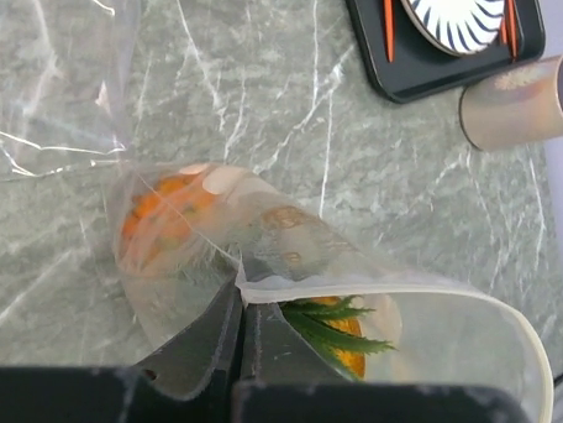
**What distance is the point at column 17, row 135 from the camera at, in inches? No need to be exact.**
13 in

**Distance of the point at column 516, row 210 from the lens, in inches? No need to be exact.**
25 in

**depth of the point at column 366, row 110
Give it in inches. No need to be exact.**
20 in

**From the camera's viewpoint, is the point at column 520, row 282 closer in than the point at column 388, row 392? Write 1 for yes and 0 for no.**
0

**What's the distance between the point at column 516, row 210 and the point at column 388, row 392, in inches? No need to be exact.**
27 in

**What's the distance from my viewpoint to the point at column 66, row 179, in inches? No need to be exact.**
13 in

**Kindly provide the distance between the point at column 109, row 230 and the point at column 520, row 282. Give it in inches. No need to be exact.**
21 in

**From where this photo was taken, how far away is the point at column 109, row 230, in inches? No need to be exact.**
14 in

